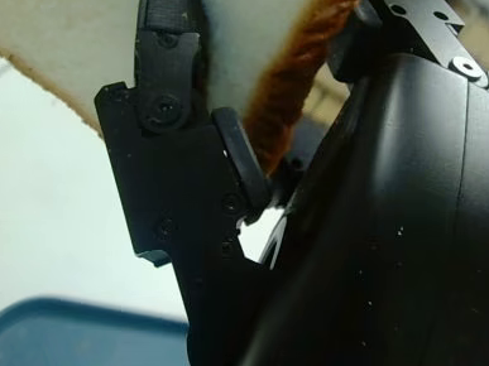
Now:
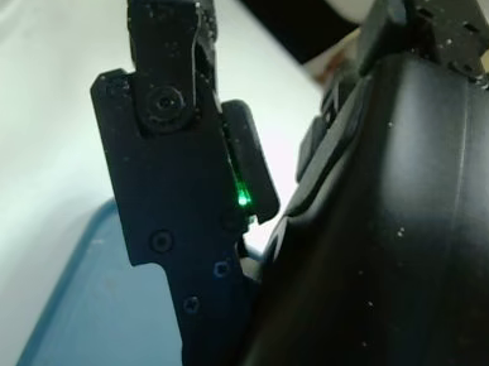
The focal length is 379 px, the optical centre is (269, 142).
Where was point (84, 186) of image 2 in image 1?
out of view
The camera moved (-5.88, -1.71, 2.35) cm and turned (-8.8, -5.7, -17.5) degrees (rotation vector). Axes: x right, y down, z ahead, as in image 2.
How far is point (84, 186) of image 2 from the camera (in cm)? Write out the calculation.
In image 1: out of view, so can't triangulate
Depth ≈ 21.8 cm
